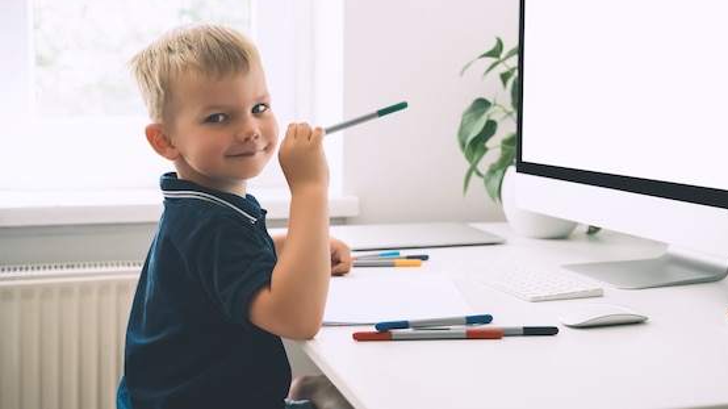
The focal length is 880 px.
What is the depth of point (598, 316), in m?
1.061
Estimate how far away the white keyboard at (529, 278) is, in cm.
128.3
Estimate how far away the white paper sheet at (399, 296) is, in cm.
116.8
